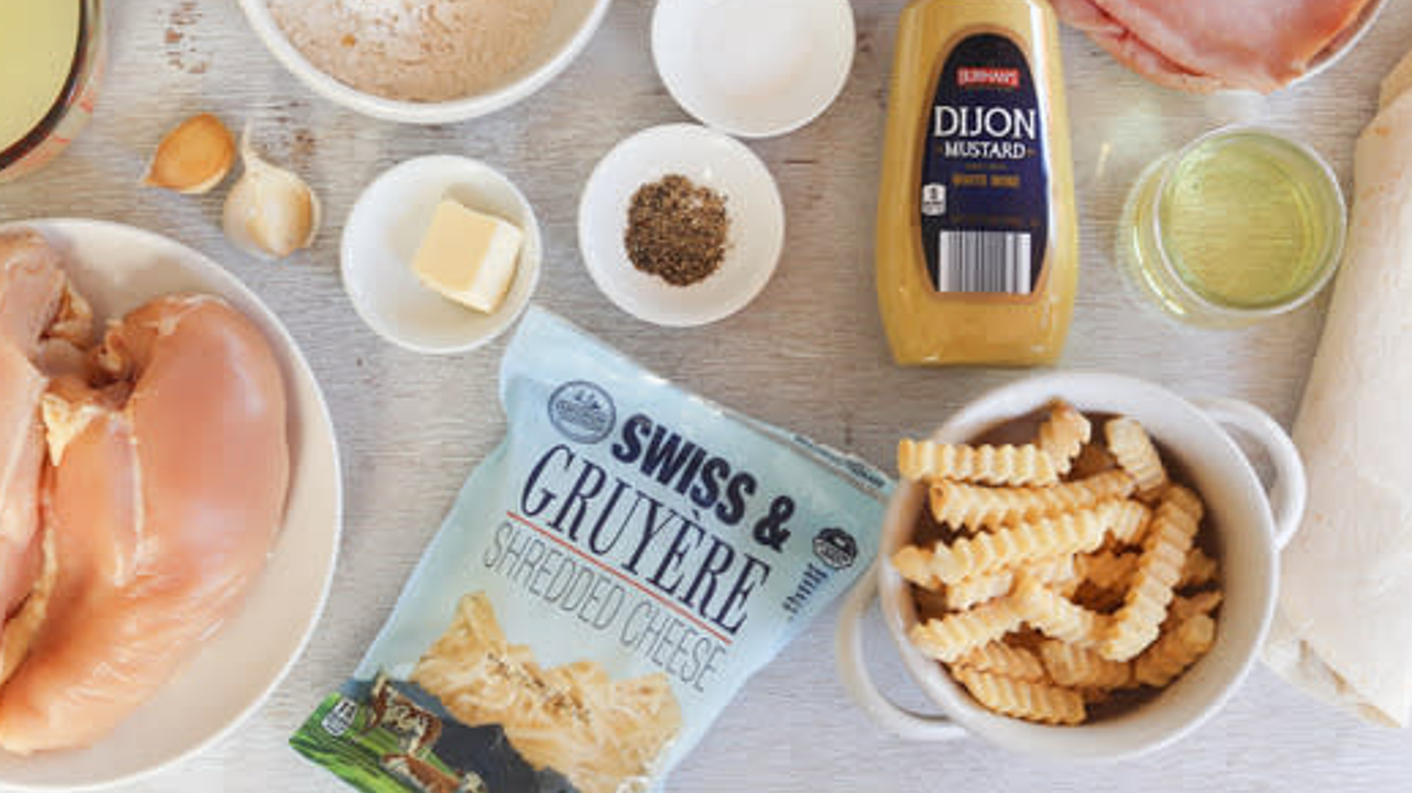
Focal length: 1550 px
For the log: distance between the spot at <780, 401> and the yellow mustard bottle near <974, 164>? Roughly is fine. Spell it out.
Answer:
Thirteen centimetres.
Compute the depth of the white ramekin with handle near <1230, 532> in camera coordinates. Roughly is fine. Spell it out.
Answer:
Fifty-four centimetres.
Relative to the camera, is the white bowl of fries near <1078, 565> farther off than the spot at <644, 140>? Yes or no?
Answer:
No.
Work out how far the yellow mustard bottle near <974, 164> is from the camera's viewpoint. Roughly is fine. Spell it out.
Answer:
Sixty-one centimetres.
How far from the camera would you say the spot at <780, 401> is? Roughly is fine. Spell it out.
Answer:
Sixty-six centimetres.
